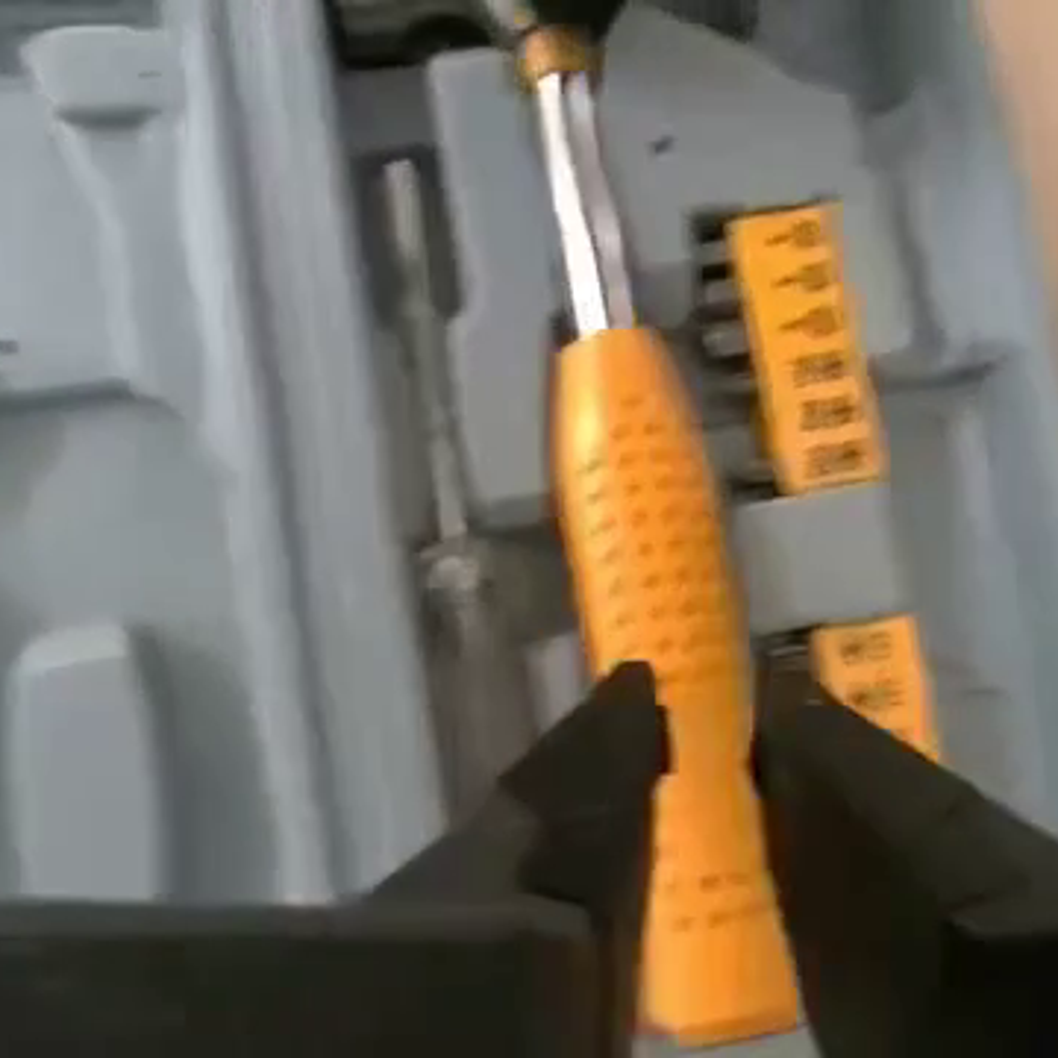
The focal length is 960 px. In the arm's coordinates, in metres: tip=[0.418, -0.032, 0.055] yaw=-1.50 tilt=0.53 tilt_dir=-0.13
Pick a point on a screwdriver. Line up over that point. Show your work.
Screwdriver: at (480, 677)
Where the gripper would land: (638, 702)
Error right in the picture ≈ -0.028 m
Error up in the picture ≈ 0.005 m
Picture right, in the arm's axes = (cos(yaw), sin(yaw)) = (cos(-1.50), sin(-1.50)) = (0.071, -0.997)
Picture up, in the arm's axes = (-sin(yaw), cos(yaw)) = (0.997, 0.071)
Move = error right * picture right + error up * picture up = -0.028 * (0.071, -0.997) + 0.005 * (0.997, 0.071) = (0.003, 0.028) m
Target = tip + move = (0.418, -0.032) + (0.003, 0.028) = (0.421, -0.004) m
Distance to move = sqrt(0.003^2 + 0.028^2) = 0.028 m
Lined up before the move (within 0.02 m)? 0.028 >= 0.02, so no
